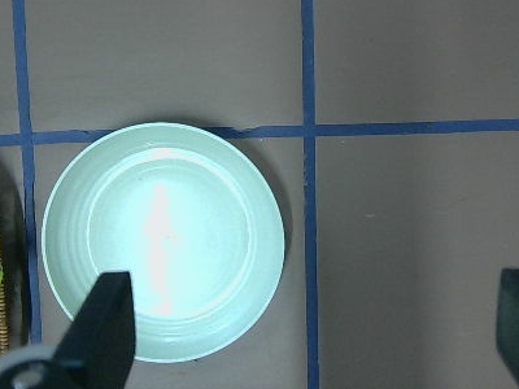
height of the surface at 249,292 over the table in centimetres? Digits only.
1.5
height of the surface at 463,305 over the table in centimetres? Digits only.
0.0
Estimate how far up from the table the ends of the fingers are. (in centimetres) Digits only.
35.3
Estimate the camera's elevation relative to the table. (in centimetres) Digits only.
50.9
